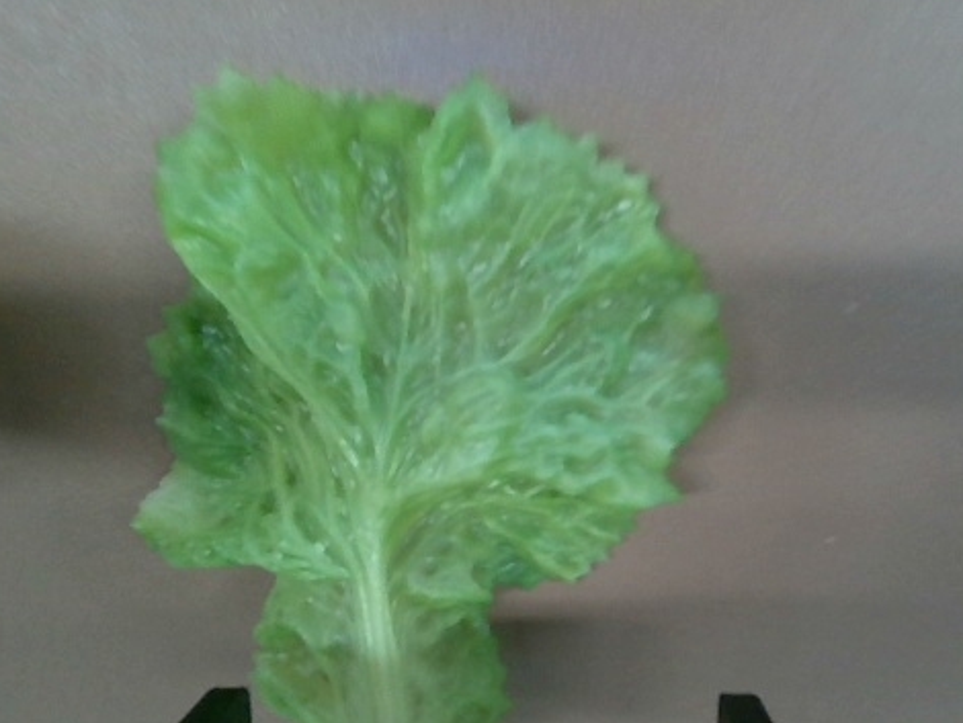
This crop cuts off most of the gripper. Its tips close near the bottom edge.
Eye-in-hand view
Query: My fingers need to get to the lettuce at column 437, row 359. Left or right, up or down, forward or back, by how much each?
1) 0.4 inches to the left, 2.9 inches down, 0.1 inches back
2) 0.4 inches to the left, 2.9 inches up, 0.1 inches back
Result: 2) 0.4 inches to the left, 2.9 inches up, 0.1 inches back
